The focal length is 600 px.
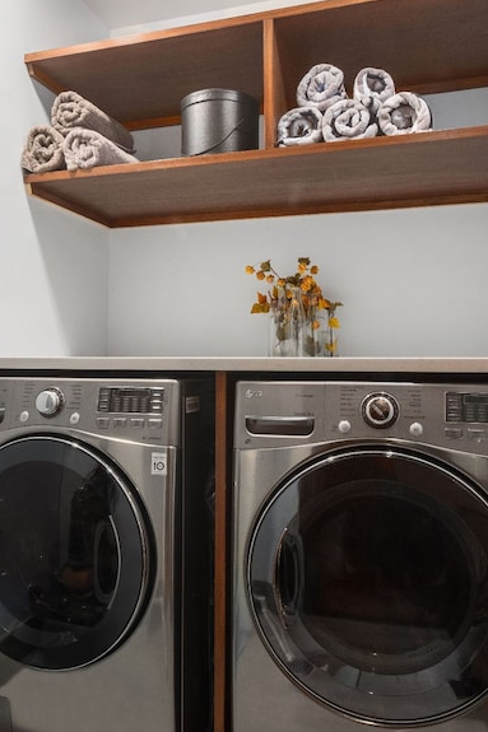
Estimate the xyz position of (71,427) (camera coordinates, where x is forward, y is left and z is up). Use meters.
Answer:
(1.58, 0.44, -0.16)

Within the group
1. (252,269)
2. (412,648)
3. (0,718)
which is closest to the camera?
(412,648)

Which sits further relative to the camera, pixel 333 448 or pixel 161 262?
pixel 161 262

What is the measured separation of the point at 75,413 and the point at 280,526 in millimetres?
610

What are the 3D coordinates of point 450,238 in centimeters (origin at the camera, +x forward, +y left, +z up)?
(212, -75, 46)

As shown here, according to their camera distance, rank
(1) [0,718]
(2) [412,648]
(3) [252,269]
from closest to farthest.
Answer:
1. (2) [412,648]
2. (1) [0,718]
3. (3) [252,269]

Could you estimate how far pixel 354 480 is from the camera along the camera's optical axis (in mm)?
1336

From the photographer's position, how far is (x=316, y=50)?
2.01 m

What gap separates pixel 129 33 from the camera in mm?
2553

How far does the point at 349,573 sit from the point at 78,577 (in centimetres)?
70

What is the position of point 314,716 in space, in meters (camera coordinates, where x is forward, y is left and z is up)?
(1.38, -0.16, -0.81)

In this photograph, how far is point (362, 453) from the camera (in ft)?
4.38

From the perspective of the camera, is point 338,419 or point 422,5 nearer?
point 338,419

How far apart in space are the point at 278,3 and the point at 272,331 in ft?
4.31

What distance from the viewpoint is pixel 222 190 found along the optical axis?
2.11 meters

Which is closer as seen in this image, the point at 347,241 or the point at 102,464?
the point at 102,464

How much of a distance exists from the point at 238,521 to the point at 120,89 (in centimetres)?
171

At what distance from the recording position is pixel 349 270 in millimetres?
2229

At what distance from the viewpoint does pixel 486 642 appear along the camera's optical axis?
4.08 feet

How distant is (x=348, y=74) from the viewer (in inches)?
84.7

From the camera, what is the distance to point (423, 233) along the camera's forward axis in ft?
7.05

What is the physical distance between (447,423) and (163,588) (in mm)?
790

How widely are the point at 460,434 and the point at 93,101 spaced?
6.37 feet
